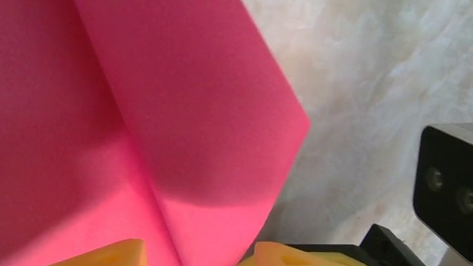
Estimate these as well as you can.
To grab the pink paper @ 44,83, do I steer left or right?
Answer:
left
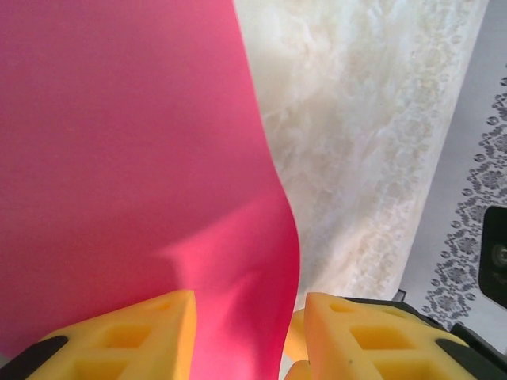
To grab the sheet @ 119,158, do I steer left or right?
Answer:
left
